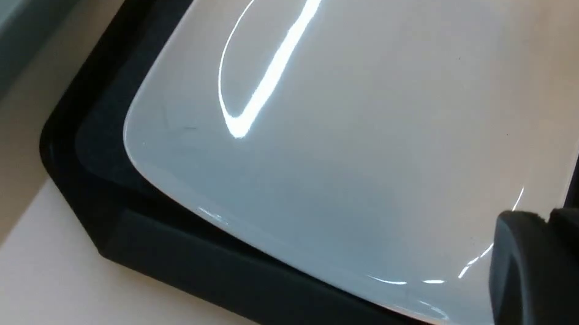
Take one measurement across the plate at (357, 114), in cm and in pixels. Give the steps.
Real span ≈ 24.3 cm
Opposite edges: (184, 15), (568, 182)
Span in pixels = √((568 - 184)² + (182 - 15)²) = 419 px
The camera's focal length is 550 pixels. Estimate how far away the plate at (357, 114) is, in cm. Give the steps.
Depth = focal length · real span / span in pixels = 550 · 24.3 / 419 = 31.9 cm
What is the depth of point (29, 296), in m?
0.278
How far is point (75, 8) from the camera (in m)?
0.338
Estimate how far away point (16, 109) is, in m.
0.313
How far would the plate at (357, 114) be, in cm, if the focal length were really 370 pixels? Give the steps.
Depth = focal length · real span / span in pixels = 370 · 24.3 / 419 = 21.5 cm
